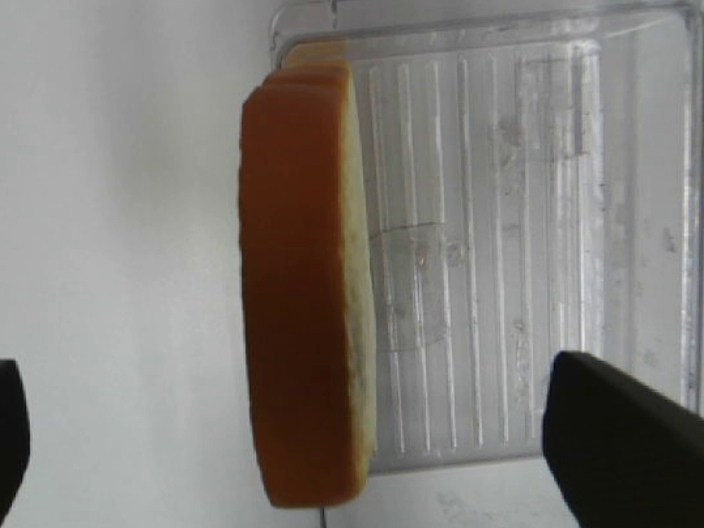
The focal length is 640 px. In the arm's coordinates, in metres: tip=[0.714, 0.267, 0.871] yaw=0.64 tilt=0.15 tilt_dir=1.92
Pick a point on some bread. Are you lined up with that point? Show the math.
Bread: at (307, 292)
Spot straight below the gripper: (285, 399)
Error right in the image ≈ 0.004 m
Error up in the image ≈ 0.021 m
Image right, in the arm's axes = (cos(yaw), sin(yaw)) = (cos(0.64), sin(0.64)) = (0.802, 0.597)
Image up, in the arm's axes = (-sin(yaw), cos(yaw)) = (-0.597, 0.802)
Move = error right * image right + error up * image up = 0.004 * (0.802, 0.597) + 0.021 * (-0.597, 0.802) = (-0.009, 0.019) m
Target = tip + move = (0.714, 0.267) + (-0.009, 0.019) = (0.705, 0.286) m
Distance to move = sqrt((-0.009)^2 + 0.019^2) = 0.021 m
Lined up (within 0.02 m)? 0.021 >= 0.02, so no
